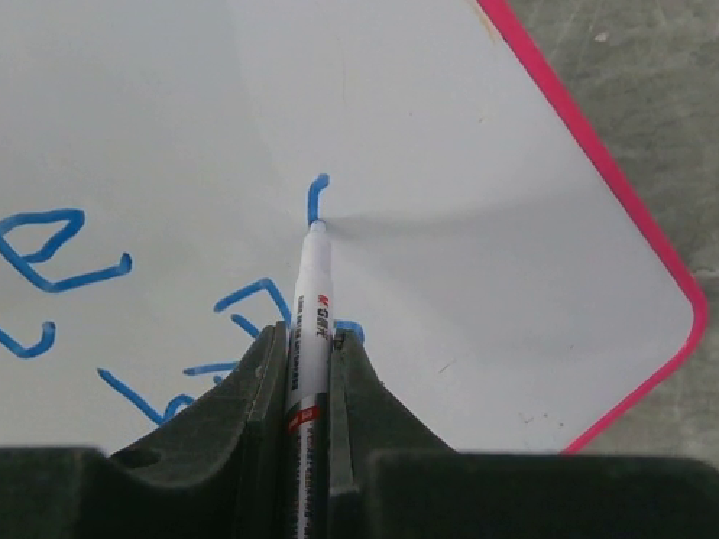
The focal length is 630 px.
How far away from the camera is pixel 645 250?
0.221 m

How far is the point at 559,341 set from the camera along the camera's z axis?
0.234 metres

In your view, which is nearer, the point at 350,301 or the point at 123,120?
the point at 123,120

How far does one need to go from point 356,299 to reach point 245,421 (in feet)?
0.381

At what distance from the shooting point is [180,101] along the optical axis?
156 mm

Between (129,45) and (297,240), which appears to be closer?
(129,45)

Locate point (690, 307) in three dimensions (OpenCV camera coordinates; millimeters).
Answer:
(126, 14, 243)

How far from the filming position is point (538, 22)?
315 millimetres

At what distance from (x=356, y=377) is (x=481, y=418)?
0.500ft

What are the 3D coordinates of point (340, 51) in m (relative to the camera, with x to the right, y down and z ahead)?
(-0.005, -0.056, 0.160)

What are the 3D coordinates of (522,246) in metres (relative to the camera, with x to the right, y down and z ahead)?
(0.053, -0.008, 0.207)

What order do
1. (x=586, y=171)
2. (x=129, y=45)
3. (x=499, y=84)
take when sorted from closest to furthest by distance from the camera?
(x=129, y=45), (x=499, y=84), (x=586, y=171)

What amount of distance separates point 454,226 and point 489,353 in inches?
2.23

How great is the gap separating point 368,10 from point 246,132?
4.4 centimetres

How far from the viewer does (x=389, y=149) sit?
0.177 meters

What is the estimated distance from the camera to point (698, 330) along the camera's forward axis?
0.825 ft

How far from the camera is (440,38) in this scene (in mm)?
165

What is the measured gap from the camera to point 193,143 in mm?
161

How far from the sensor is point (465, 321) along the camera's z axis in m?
0.217

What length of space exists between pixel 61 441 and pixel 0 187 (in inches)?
3.45

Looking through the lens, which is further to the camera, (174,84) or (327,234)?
(327,234)

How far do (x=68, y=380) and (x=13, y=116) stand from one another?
8.1cm

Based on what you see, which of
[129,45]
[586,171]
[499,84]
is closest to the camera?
[129,45]
